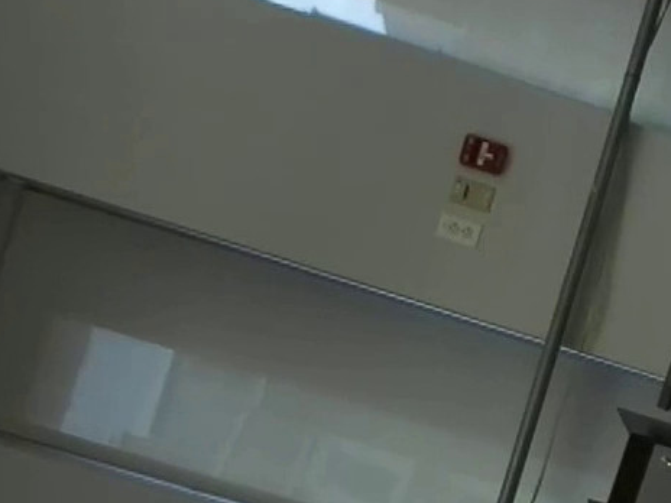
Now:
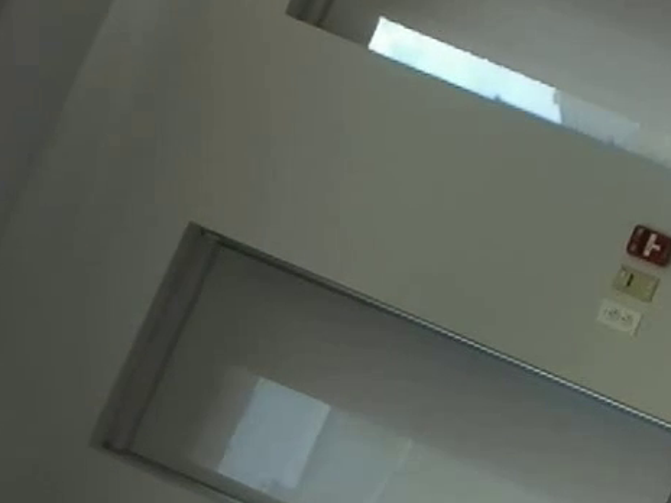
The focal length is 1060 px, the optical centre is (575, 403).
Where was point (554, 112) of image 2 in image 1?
[377, 22]
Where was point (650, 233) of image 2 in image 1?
[481, 141]
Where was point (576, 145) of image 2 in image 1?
[401, 56]
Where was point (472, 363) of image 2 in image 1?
[313, 291]
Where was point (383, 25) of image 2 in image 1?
out of view
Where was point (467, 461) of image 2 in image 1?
[320, 391]
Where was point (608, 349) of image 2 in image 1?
[451, 263]
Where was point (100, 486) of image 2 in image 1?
out of view
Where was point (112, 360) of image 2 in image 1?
out of view
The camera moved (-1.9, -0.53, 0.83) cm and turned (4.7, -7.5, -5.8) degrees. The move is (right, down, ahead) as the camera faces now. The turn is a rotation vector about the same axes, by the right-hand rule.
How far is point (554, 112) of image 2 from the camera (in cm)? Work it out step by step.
In image 1: (377, 22)
Lens distortion: small
With the camera's turn undone = (377, 22) rotated by (-4.7, 7.5, 5.8) degrees = (554, 112)
Disparity in x = 554 - 554 = 0 px, too small to triangulate
Estimated depth ≈ 293.0 cm
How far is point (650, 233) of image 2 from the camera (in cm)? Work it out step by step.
In image 1: (481, 141)
Lens distortion: small
With the camera's turn undone = (481, 141) rotated by (-4.7, 7.5, 5.8) degrees = (642, 231)
Disparity in x = 642 - 650 = -8 px, too small to triangulate
Estimated depth ≈ 283.8 cm
